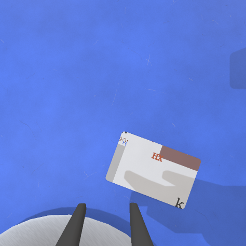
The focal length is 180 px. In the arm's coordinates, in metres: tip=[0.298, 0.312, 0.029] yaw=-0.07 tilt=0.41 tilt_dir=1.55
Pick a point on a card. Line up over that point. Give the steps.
Card: at (153, 169)
Going straight down, the gripper lands at: (113, 181)
Gap right in the image: about 0.041 m
Gap up in the image: about 0.011 m
Image right, in the arm's axes = (cos(yaw), sin(yaw)) = (cos(-0.07), sin(-0.07)) = (0.998, -0.070)
Image up, in the arm's axes = (-sin(yaw), cos(yaw)) = (0.070, 0.998)
Move = gap right * image right + gap up * image up = 0.041 * (0.998, -0.070) + 0.011 * (0.070, 0.998) = (0.042, 0.008) m
New position = tip + move = (0.298, 0.312) + (0.042, 0.008) = (0.340, 0.320) m
Distance to move = sqrt(0.042^2 + 0.008^2) = 0.043 m
Already lined up (within 0.02 m)? 0.043 >= 0.02, so no
